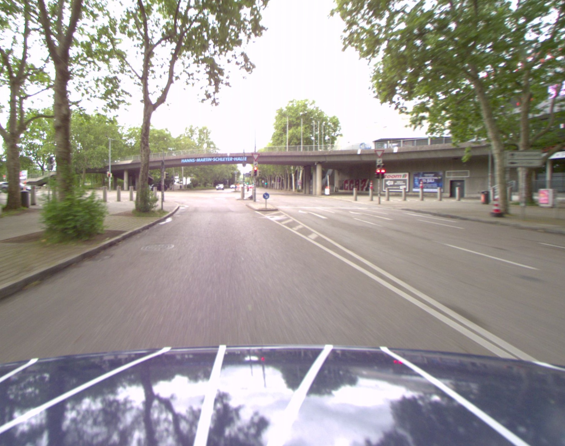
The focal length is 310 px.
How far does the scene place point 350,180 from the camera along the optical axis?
208ft

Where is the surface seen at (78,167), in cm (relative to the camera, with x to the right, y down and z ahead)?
(-3890, -1021, 5280)

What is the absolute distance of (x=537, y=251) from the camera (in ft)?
33.5

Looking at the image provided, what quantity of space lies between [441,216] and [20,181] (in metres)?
23.6

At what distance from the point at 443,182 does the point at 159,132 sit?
5687cm

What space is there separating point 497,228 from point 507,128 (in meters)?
14.9

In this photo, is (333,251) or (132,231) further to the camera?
(132,231)

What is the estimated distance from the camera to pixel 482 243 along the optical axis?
36.9ft

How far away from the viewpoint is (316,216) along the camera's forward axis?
60.7 feet

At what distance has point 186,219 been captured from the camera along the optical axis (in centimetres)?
1563

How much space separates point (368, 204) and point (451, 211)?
940 centimetres

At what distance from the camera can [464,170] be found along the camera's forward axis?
42.4 metres

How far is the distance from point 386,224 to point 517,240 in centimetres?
452

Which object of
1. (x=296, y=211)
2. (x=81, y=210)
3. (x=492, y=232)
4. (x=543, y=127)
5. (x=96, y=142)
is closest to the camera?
(x=81, y=210)

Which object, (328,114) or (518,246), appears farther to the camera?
(328,114)

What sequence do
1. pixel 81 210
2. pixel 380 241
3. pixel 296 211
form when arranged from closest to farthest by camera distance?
pixel 81 210 → pixel 380 241 → pixel 296 211

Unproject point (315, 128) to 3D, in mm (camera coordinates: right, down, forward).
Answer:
(7058, -22153, 73871)

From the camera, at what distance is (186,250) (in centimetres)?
820

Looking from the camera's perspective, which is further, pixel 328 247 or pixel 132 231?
pixel 132 231

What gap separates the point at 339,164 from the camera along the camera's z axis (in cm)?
5284

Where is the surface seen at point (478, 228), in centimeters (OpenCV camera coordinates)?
(817, 14, 1555)

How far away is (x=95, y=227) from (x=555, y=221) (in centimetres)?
1972

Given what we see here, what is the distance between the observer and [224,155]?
50580mm
